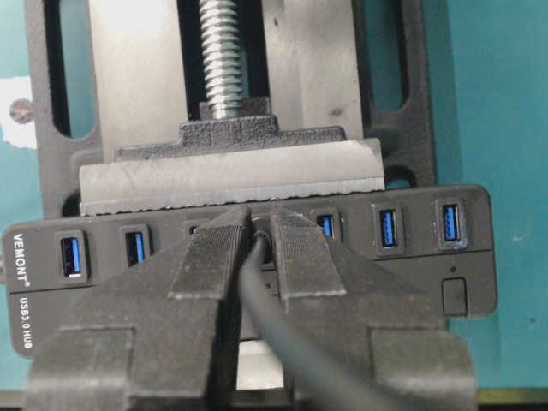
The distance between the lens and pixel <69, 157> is 23cm.
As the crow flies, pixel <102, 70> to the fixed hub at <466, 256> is 15cm.
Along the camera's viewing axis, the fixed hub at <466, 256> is 19cm out.
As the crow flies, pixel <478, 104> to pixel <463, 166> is 3cm.
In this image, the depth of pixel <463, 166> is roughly 24cm.
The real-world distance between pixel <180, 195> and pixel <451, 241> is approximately 9cm.
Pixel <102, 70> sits 21cm from the camera.
